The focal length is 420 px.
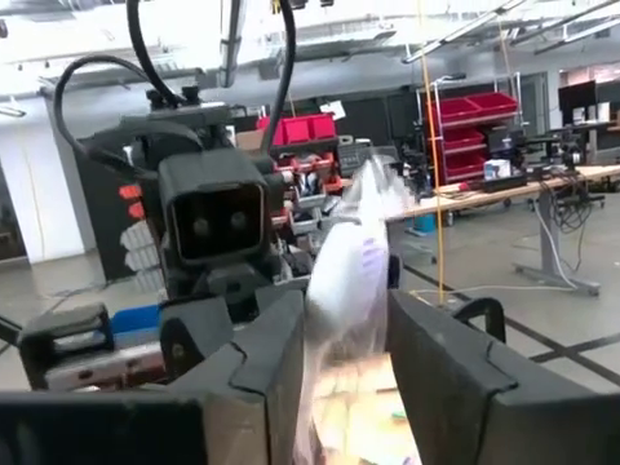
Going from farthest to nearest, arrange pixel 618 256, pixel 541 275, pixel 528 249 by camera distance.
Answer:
1. pixel 528 249
2. pixel 618 256
3. pixel 541 275

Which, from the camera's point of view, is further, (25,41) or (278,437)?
(25,41)

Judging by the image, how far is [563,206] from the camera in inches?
114.07

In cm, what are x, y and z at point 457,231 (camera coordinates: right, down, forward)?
(157.5, -0.5, 448.6)

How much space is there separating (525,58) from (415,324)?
615.1cm

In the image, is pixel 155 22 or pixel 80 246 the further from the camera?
pixel 80 246

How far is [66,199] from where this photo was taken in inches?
193.37

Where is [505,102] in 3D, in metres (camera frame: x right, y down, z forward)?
(2.292, -1.520, 4.930)

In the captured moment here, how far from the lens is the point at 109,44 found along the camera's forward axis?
4.338 m

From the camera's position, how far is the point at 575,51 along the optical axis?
519.8 cm

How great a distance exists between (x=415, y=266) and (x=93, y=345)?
351.9 centimetres

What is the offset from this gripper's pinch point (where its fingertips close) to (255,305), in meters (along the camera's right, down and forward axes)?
(-0.036, 0.017, 0.099)

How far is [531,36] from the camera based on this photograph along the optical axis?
5152mm

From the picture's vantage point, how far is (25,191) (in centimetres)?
482.0

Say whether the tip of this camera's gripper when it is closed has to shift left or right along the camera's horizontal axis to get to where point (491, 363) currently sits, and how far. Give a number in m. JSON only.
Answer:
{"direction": "right", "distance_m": 0.020}

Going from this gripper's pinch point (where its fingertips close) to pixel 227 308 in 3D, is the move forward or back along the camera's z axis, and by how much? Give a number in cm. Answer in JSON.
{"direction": "forward", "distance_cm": 9.4}

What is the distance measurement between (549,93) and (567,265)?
328.8 centimetres

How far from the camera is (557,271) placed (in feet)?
8.993

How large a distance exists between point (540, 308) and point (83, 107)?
4.969m

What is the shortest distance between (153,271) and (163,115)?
8.065ft

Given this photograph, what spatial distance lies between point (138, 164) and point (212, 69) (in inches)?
204.30

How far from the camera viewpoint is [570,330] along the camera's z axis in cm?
221.7

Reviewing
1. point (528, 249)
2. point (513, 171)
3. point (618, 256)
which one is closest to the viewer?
point (513, 171)

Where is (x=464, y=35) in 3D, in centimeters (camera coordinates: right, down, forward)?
(190.1, -242.6, 517.7)

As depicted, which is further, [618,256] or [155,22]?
[155,22]

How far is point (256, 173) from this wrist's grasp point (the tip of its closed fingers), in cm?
11.4

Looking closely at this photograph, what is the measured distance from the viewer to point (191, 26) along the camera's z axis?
4.227 m
